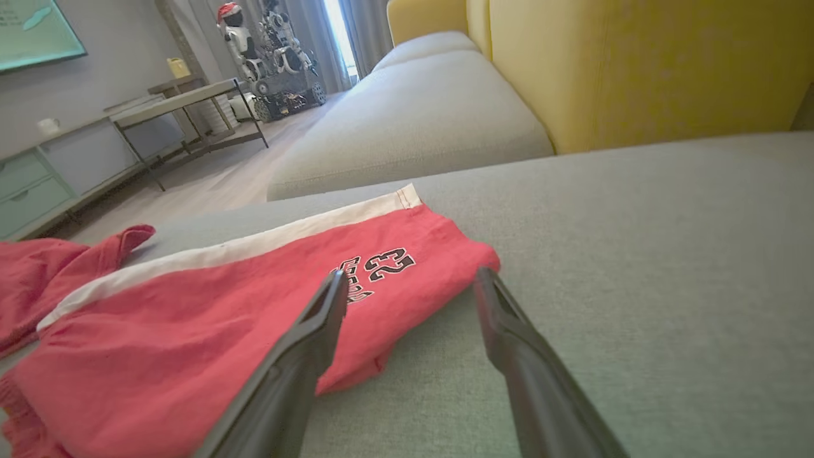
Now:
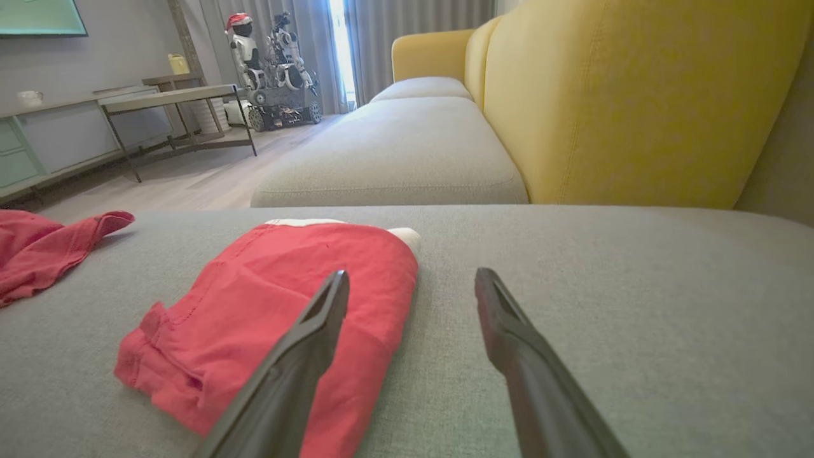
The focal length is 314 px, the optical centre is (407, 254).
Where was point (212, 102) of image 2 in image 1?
[217, 100]
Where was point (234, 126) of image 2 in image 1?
[243, 121]
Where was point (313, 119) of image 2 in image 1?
[317, 101]
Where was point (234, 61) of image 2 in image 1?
[231, 54]
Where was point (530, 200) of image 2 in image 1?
[556, 150]
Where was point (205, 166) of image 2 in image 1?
[221, 166]
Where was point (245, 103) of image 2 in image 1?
[249, 95]
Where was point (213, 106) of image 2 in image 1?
[219, 104]
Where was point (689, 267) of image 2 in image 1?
[752, 205]
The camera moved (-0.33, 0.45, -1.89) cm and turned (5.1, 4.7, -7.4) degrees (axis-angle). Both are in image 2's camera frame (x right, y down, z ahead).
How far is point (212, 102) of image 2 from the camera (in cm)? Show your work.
Same point in image 1: (217, 100)
Lens distortion: small
With the camera's turn undone = (217, 100) rotated by (-5.1, -4.7, 7.4) degrees = (210, 102)
Shift in x = 210 - 212 = -2 px, too small to triangulate
Estimated depth ≈ 287.6 cm
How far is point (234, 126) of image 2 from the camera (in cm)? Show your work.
Same point in image 1: (243, 121)
Lens distortion: small
With the camera's turn undone = (243, 121) rotated by (-5.1, -4.7, 7.4) degrees = (233, 126)
Shift in x = 233 - 234 = -1 px, too small to triangulate
Estimated depth ≈ 328.1 cm
